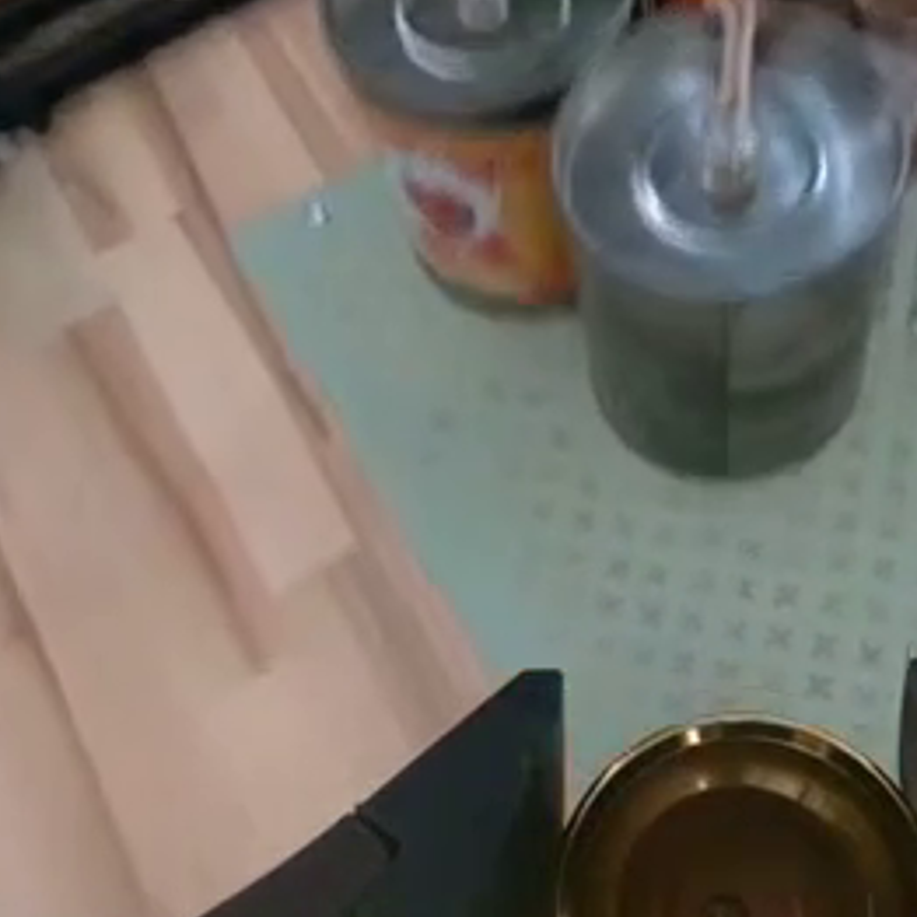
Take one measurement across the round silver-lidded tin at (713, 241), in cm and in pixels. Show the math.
Real span ≈ 6.4 cm
Endpoints: (579, 241), (890, 241)
Span in pixels = 890 − 579 = 311 px
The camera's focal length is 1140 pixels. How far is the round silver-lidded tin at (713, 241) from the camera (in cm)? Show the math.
Distance = focal length × real span ÷ span in pixels = 1140 × 6.4 ÷ 311 = 23.5 cm
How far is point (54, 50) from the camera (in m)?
0.578
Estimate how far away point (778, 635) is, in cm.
29.4
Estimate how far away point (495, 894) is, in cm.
7.1
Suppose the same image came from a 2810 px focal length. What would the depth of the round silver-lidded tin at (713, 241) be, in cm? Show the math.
Distance = focal length × real span ÷ span in pixels = 2810 × 6.4 ÷ 311 = 57.8 cm
